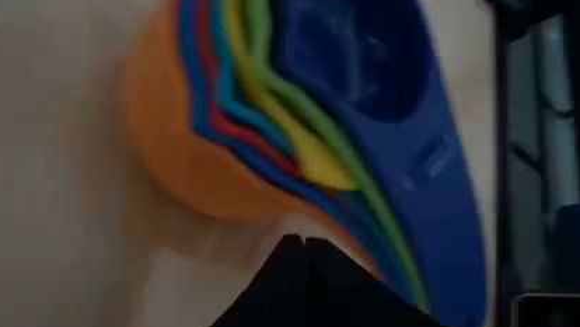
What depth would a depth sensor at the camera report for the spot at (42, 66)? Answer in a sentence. The depth of the spot at (42, 66) is 136 mm.
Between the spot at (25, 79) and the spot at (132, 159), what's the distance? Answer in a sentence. The distance from the spot at (25, 79) to the spot at (132, 159) is 39 mm.
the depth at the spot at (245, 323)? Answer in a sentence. Looking through the camera, the spot at (245, 323) is about 62 mm away.
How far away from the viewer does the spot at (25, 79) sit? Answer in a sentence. The depth of the spot at (25, 79) is 131 mm.
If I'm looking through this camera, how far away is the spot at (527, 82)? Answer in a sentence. The estimated depth of the spot at (527, 82) from the camera is 348 mm.
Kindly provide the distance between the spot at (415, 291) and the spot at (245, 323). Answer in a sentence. The spot at (245, 323) lies at a distance from the spot at (415, 291) of about 62 mm.
